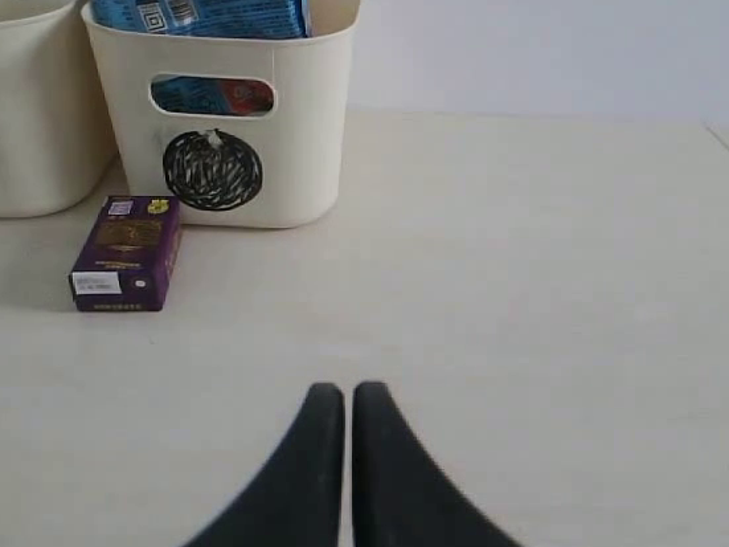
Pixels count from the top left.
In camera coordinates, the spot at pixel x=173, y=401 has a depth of 13.5 inches.
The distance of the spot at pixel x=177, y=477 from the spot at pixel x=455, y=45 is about 18.5 inches.
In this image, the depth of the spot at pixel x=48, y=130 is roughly 17.3 inches.
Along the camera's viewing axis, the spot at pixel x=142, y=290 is 15.3 inches out.
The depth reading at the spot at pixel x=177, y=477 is 12.1 inches.
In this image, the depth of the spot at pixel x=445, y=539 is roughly 2.8 inches.
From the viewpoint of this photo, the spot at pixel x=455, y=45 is 24.2 inches away.
